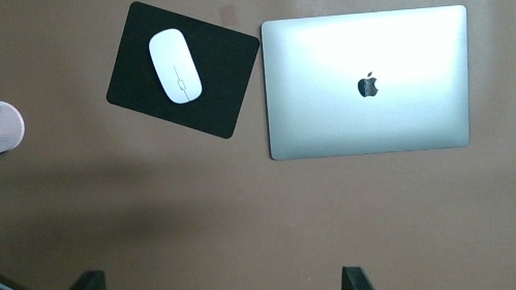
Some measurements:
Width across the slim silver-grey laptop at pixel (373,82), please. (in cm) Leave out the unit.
21.0
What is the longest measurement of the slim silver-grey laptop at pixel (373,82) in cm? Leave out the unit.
30.3
